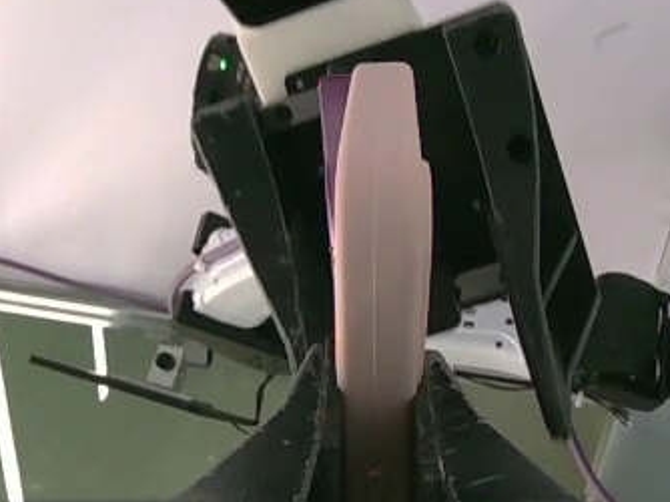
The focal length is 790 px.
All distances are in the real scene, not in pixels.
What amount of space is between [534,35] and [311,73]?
1.871ft

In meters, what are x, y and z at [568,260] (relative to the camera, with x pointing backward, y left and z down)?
(-0.250, -0.076, 0.003)

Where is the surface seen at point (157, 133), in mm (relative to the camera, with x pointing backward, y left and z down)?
(-910, 200, -133)

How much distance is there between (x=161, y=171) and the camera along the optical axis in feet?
3.057

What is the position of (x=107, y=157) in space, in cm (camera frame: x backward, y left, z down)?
(-93.8, 26.4, -10.9)

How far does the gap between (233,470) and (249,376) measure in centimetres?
98.4

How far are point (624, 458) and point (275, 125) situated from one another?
2.581 ft

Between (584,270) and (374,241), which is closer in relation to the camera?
(374,241)

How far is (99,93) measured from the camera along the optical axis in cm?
90.1

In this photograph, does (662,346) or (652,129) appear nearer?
(662,346)

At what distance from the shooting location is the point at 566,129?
0.815 metres

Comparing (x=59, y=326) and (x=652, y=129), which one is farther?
(x=59, y=326)

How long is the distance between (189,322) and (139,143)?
403mm

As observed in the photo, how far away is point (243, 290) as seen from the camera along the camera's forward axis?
53.7 cm

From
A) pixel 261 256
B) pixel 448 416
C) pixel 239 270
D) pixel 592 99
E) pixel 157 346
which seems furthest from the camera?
pixel 157 346

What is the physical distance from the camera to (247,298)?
54.1 cm

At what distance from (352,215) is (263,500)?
0.145 ft

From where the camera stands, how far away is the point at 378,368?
4.45 inches

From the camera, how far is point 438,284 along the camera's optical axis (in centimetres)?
27.3

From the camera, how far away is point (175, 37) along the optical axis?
33.51 inches

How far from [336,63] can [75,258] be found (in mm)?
825

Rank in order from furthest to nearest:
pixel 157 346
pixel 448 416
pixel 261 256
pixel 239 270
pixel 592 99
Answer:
pixel 157 346 > pixel 592 99 > pixel 239 270 > pixel 261 256 > pixel 448 416

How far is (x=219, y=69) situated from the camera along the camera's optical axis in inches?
13.08
